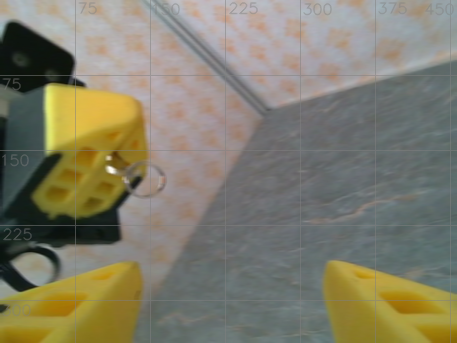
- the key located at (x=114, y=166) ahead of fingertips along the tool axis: 0.047 metres
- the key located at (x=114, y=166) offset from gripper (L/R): left by 0.054 metres
